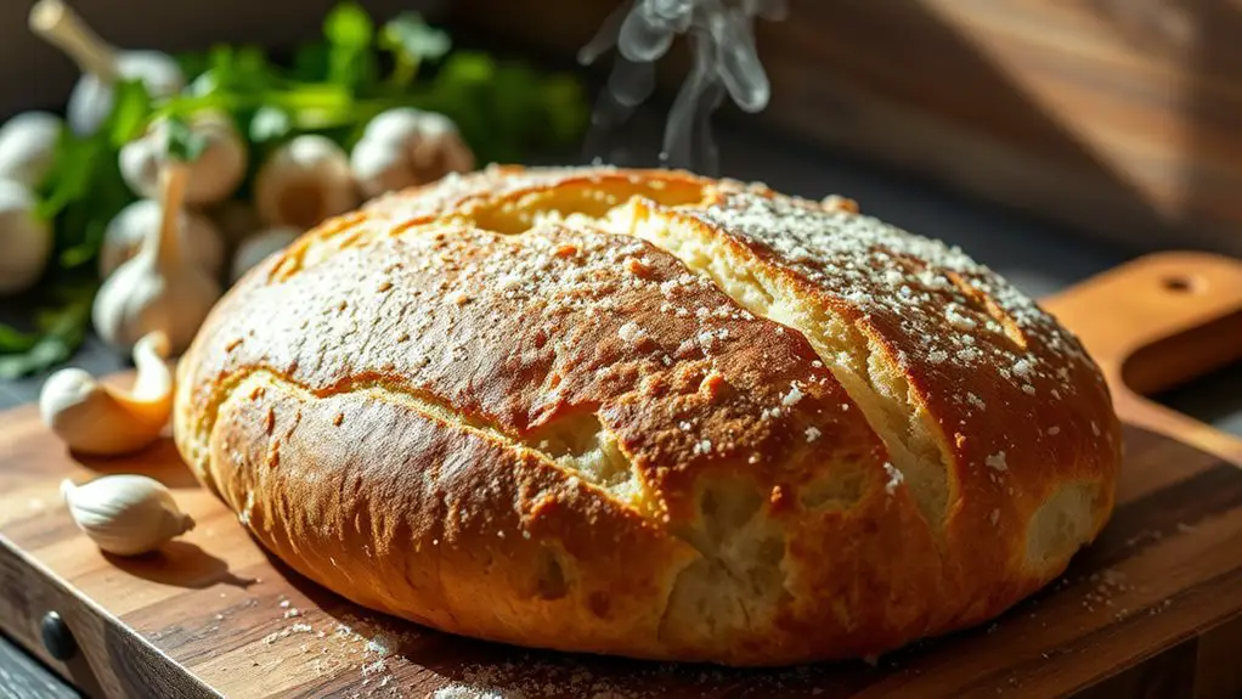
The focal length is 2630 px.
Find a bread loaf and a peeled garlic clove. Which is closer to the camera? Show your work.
Bread loaf: pixel (653, 421), depth ≈ 65.0 cm
Peeled garlic clove: pixel (109, 405), depth ≈ 75.4 cm
Comparison: 65.0 < 75.4
Answer: bread loaf
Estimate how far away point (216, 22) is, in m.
1.201
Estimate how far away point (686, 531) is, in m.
0.647
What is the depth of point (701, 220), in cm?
70.4
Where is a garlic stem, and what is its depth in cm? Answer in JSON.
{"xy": [170, 216], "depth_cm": 86.9}
